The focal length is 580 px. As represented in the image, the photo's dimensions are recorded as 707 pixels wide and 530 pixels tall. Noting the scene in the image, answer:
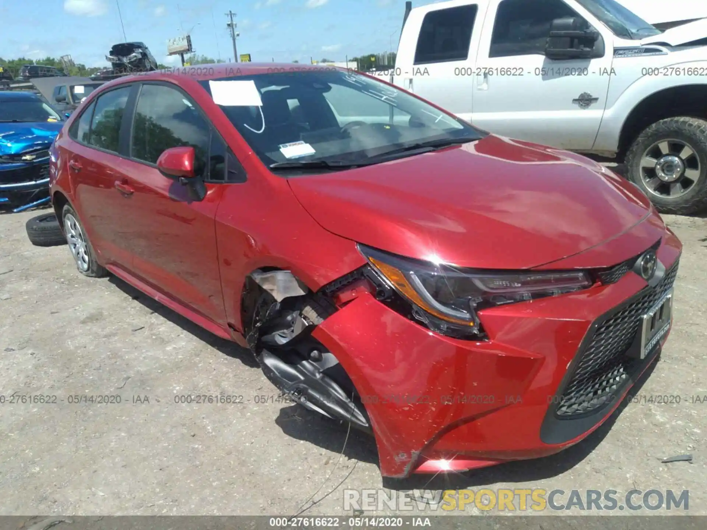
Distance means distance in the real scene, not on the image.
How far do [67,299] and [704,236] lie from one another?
5120mm

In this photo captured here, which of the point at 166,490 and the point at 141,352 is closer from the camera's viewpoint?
the point at 166,490

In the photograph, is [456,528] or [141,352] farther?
[141,352]

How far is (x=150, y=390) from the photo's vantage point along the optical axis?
10.3 ft

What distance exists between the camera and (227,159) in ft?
9.05

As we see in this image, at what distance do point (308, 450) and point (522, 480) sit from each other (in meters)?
0.91

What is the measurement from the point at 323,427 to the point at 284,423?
0.20m

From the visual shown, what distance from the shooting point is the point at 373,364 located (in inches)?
78.2

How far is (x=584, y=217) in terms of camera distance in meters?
2.21

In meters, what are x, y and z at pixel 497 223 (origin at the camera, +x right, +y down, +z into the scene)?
(0.52, -0.15, 2.09)

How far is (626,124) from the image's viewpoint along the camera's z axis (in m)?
5.31

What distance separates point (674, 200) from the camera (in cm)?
506

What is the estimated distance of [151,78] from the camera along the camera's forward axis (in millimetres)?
3562

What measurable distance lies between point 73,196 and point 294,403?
2589 millimetres

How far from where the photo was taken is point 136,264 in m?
3.71

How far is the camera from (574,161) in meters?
2.90

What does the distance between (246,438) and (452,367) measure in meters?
1.21

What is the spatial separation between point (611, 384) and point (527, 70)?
4.12 meters

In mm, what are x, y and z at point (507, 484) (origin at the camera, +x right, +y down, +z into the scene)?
(600, 857, 2258)

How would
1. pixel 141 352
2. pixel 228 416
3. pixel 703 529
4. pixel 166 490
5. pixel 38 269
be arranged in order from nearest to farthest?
pixel 703 529, pixel 166 490, pixel 228 416, pixel 141 352, pixel 38 269

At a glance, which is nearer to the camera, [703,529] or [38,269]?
[703,529]

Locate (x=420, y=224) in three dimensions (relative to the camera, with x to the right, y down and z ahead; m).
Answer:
(0.24, -0.15, 2.08)

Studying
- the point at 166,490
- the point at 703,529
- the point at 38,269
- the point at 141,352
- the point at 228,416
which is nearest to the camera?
the point at 703,529
